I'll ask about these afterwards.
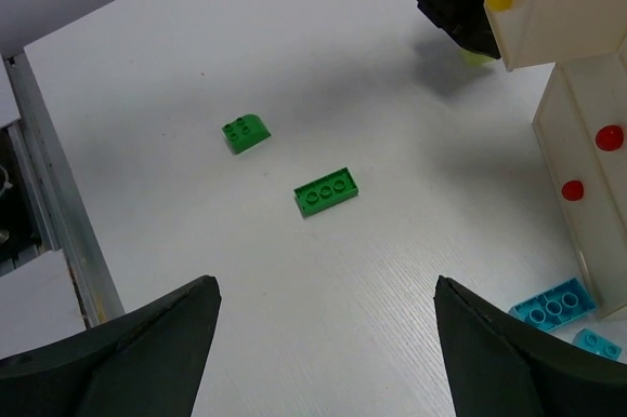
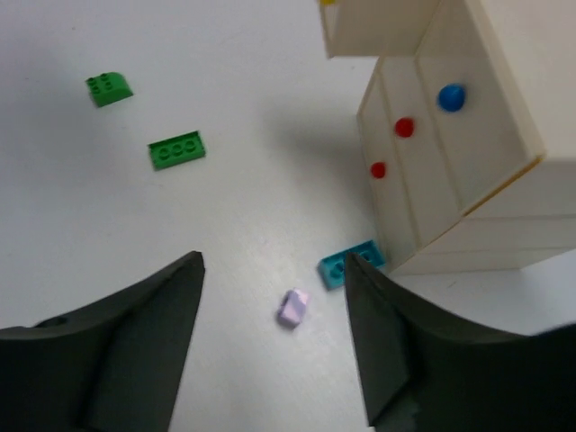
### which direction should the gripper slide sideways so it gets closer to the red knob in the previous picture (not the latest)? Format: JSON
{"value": "right"}

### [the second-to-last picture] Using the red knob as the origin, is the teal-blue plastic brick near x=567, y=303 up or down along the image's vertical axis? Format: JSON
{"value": "down"}

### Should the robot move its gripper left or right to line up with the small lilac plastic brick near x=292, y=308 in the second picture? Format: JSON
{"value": "right"}

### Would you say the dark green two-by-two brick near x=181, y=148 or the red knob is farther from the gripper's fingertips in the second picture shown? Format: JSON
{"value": "dark green two-by-two brick"}

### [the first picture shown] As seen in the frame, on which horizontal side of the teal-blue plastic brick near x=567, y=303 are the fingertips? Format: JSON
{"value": "left"}

